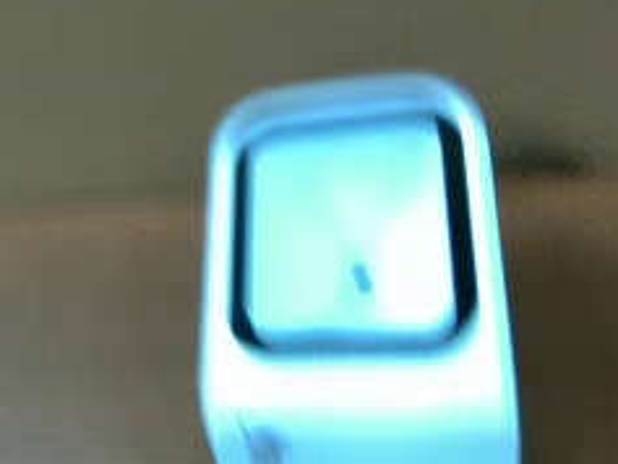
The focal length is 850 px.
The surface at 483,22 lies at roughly 33 cm from the camera.
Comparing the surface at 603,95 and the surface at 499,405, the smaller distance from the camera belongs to the surface at 499,405.
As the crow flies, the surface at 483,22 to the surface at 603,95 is 6 cm.
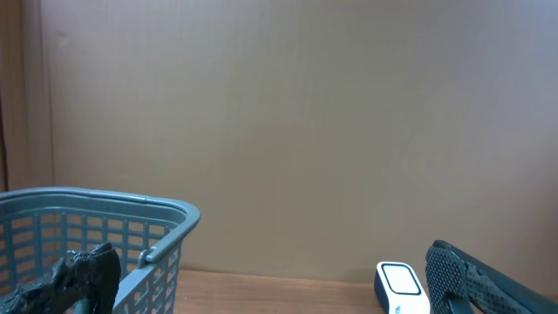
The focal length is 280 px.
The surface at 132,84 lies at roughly 65 cm from the camera.
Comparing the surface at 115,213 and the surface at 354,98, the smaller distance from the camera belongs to the surface at 115,213.
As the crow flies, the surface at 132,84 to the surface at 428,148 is 72 cm.
